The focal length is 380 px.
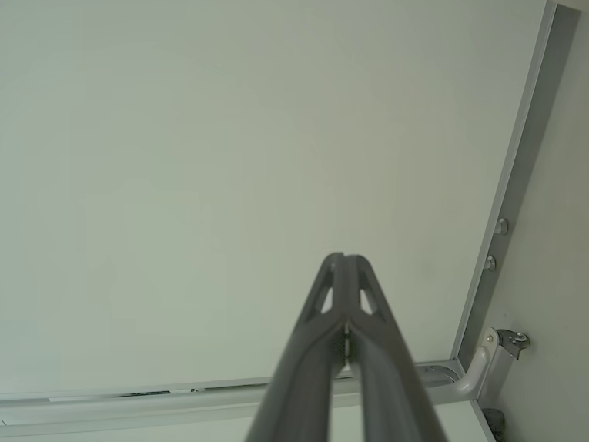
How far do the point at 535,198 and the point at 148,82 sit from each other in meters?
0.699

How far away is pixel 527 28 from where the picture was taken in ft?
1.791

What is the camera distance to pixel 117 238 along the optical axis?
0.727 m

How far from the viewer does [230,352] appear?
2.834 ft

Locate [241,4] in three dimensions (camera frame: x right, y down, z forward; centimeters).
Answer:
(-7.5, -31.3, 55.9)

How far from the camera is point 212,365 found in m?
0.877

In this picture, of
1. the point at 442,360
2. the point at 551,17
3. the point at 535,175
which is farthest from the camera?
the point at 442,360

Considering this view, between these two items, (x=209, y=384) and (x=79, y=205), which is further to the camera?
(x=209, y=384)

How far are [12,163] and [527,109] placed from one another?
862 mm

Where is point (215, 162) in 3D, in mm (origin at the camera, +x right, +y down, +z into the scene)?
(-133, -101, 669)

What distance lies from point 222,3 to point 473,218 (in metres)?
0.574

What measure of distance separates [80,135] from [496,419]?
3.273 ft

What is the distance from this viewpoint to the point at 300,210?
0.715 m

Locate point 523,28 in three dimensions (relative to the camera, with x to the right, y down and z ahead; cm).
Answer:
(35.2, -29.8, 54.6)

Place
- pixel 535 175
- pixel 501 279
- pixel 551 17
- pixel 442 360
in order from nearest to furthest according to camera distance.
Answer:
pixel 551 17, pixel 535 175, pixel 501 279, pixel 442 360

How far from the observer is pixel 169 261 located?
0.753m

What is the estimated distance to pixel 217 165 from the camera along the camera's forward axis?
2.205 feet

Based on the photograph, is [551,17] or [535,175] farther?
[535,175]

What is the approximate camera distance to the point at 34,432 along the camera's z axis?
31.14 inches

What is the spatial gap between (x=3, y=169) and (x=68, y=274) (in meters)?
0.214

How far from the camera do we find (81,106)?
0.621 meters

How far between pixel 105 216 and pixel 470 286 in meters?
0.748

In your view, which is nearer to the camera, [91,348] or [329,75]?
[329,75]
